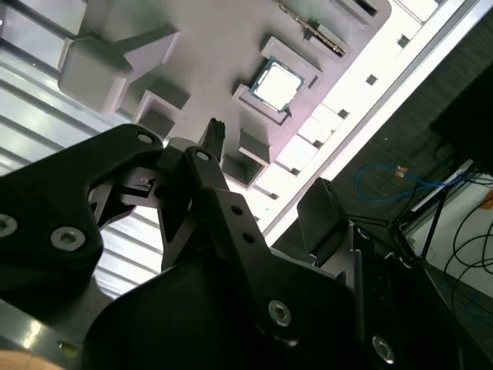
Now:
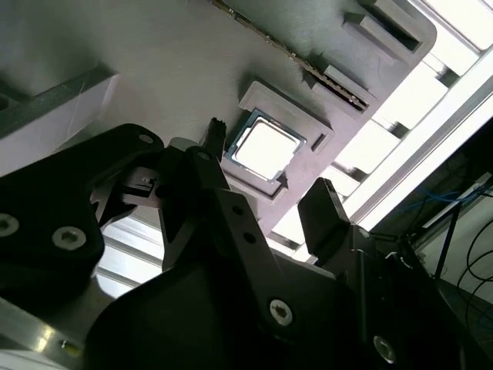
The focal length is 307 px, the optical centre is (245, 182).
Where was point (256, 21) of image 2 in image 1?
out of view
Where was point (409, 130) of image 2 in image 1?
[377, 79]
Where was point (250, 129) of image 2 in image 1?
[267, 71]
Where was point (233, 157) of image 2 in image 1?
[255, 92]
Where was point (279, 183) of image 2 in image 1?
[285, 114]
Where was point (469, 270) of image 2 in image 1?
[455, 255]
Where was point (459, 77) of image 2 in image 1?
[409, 40]
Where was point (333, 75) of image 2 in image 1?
[322, 31]
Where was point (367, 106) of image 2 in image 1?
[344, 53]
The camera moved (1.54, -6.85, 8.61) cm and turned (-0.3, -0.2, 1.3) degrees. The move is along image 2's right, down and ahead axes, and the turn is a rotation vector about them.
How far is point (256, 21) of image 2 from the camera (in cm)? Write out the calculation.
In image 1: out of view, so can't triangulate
Depth ~ 16.1 cm
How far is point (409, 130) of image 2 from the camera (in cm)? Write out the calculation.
In image 1: (377, 79)
Lens distortion: small
Corrected for the turn = (377, 79) rotated by (0.3, 0.2, -1.3) degrees = (376, 74)
Disparity in y = 74 - 130 = -56 px
Pixels from centre = 74 - 182 = -108 px
Depth = (focal length * move down - pixels from centre * move ahead) / disparity = (307 * (-6.85) - (-108) * 8.61) / (-56) = (-2102.95 - (-929.88)) / (-56) = -1173.07 / (-56) = 20.9 cm
